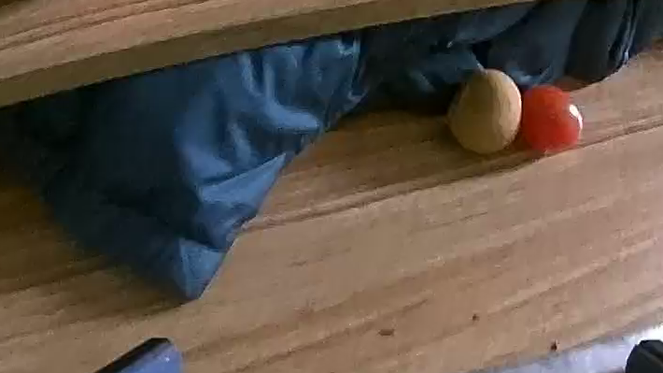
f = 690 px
### Would the kiwi be left of centre in a horizontally flipped copy of this image?
Yes

### Swinging the camera to the right, is the small red tomato at <550, 119> lost from view earlier or later than the middle of the current shot?
Later

